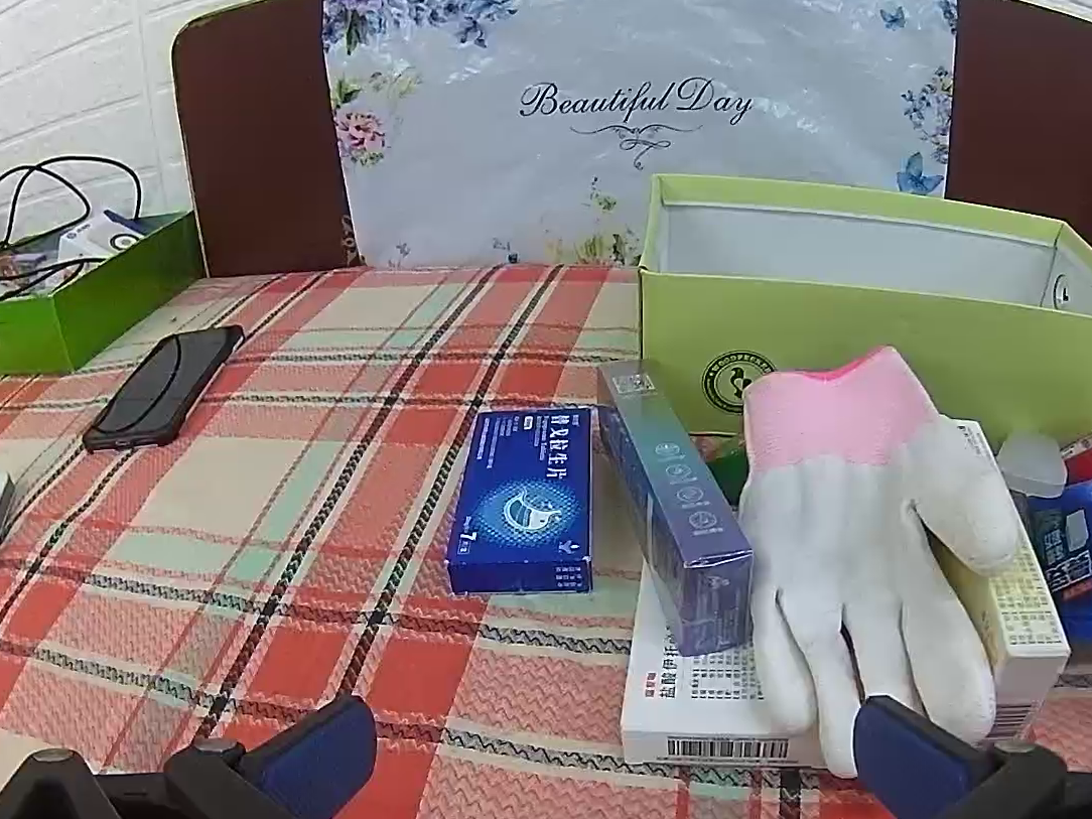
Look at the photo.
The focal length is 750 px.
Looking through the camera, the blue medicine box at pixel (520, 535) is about 11.4 in away.
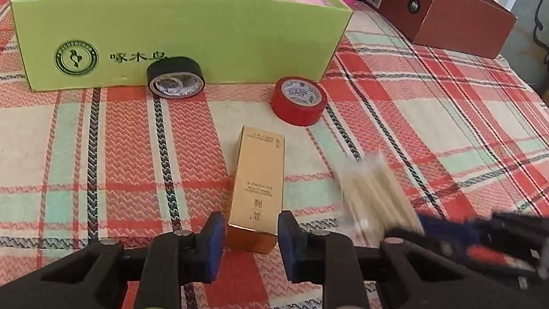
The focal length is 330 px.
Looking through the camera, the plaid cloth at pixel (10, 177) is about 7.1 in away.
